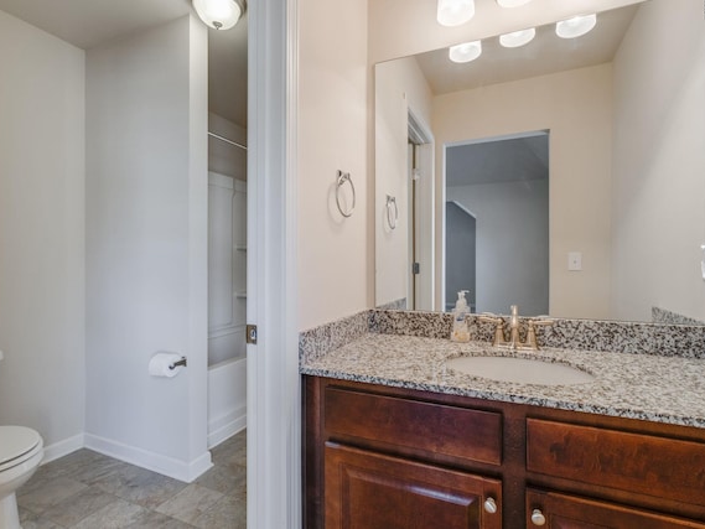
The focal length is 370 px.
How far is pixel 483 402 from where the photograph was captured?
2.95ft

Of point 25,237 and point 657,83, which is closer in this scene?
point 657,83

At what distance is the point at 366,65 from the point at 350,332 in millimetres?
1138

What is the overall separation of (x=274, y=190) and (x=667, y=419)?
1.05m

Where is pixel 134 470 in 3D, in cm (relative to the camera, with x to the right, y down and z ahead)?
(-123, 116, 204)

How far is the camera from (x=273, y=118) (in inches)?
41.4

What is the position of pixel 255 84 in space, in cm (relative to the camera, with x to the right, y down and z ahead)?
(-28, -53, 107)

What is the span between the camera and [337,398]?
1.05 meters

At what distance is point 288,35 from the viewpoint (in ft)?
3.45

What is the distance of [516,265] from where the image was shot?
4.82 ft

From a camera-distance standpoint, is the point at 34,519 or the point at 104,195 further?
the point at 104,195

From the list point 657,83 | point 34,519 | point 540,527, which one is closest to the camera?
point 540,527

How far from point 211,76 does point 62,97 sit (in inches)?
35.3

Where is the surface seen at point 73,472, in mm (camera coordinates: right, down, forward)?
(-1548, 1155, 2005)

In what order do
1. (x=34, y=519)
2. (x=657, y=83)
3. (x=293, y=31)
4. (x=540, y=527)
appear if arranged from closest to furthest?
(x=540, y=527) → (x=293, y=31) → (x=657, y=83) → (x=34, y=519)

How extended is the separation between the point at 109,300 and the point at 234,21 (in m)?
1.74

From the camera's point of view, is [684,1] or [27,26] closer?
[684,1]

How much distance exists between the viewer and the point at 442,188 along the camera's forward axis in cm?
161

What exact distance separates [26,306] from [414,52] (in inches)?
95.5

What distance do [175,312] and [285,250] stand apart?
1255 millimetres

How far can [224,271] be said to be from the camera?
118 inches

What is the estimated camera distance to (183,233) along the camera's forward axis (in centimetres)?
195

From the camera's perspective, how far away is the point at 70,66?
7.27 ft
